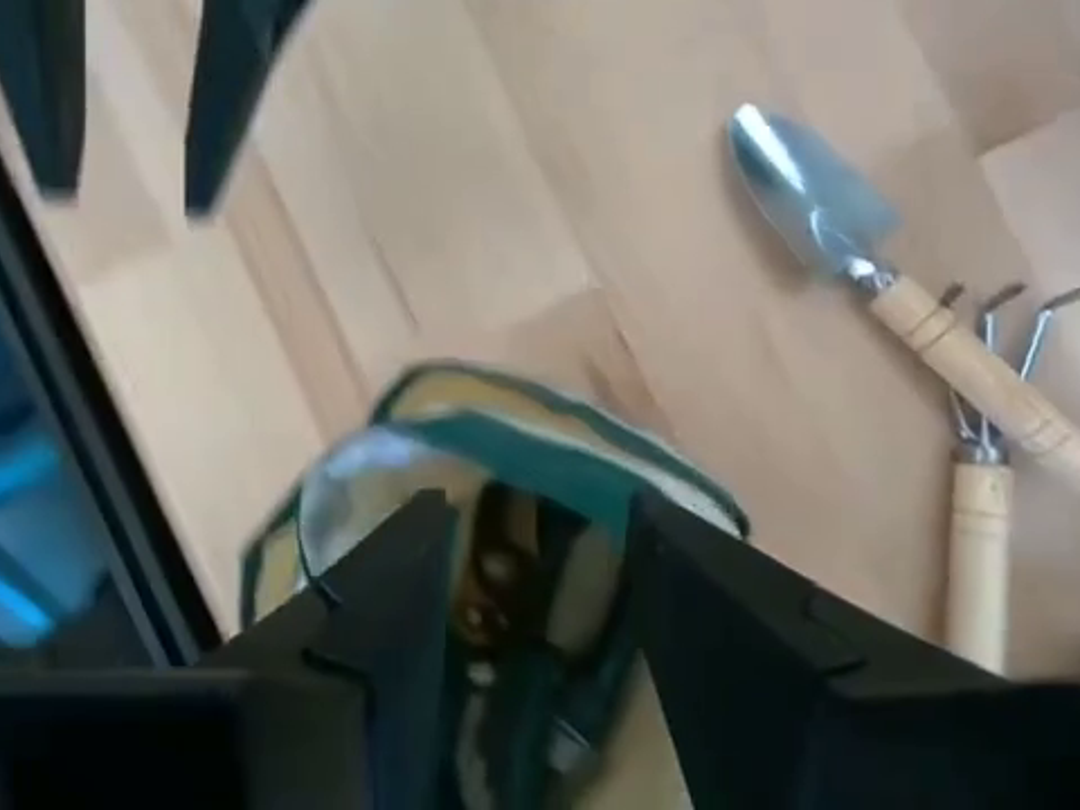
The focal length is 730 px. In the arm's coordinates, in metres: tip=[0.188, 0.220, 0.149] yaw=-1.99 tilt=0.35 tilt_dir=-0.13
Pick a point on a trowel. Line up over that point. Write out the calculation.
Trowel: at (833, 221)
Where the gripper would land: (552, 439)
Gap right in the image ≈ 0.099 m
Gap up in the image ≈ 0.079 m
Image right, in the arm's axes = (cos(yaw), sin(yaw)) = (cos(-1.99), sin(-1.99)) = (-0.407, -0.913)
Image up, in the arm's axes = (-sin(yaw), cos(yaw)) = (0.913, -0.407)
Move = gap right * image right + gap up * image up = 0.099 * (-0.407, -0.913) + 0.079 * (0.913, -0.407) = (0.032, -0.123) m
New position = tip + move = (0.188, 0.220) + (0.032, -0.123) = (0.220, 0.097) m
Length of the move = sqrt(0.032^2 + (-0.123)^2) = 0.127 m
Lined up before moving (within 0.02 m)? 0.127 >= 0.02, so no
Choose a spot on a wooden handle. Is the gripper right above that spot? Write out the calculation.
Wooden handle: at (1038, 430)
Where the gripper would land: (552, 439)
Gap right in the image ≈ 0.159 m
Gap up in the image ≈ 0.006 m
Image right, in the arm's axes = (cos(yaw), sin(yaw)) = (cos(-1.99), sin(-1.99)) = (-0.407, -0.913)
Image up, in the arm's axes = (-sin(yaw), cos(yaw)) = (0.913, -0.407)
Move = gap right * image right + gap up * image up = 0.159 * (-0.407, -0.913) + 0.006 * (0.913, -0.407) = (-0.059, -0.148) m
New position = tip + move = (0.188, 0.220) + (-0.059, -0.148) = (0.129, 0.072) m
Length of the move = sqrt((-0.059)^2 + (-0.148)^2) = 0.159 m
Lined up (within 0.02 m)? 0.159 >= 0.02, so no
